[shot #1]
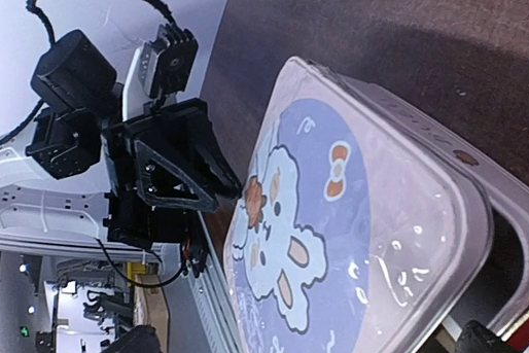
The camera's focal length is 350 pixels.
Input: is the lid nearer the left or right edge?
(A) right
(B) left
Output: A
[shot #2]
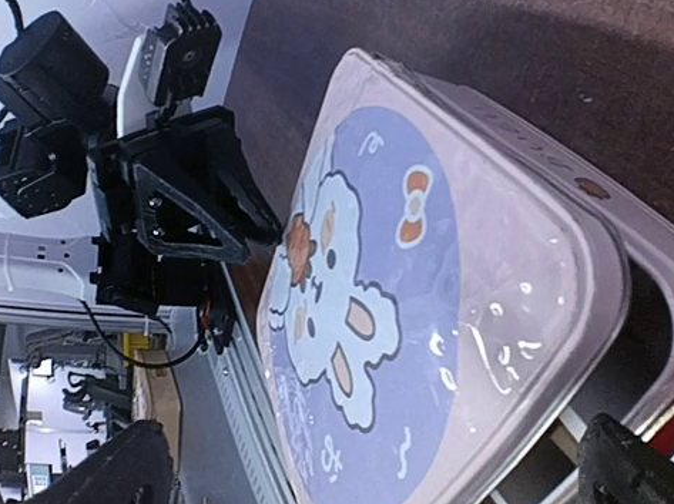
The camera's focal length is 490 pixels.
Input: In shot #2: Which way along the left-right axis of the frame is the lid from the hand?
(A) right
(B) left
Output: A
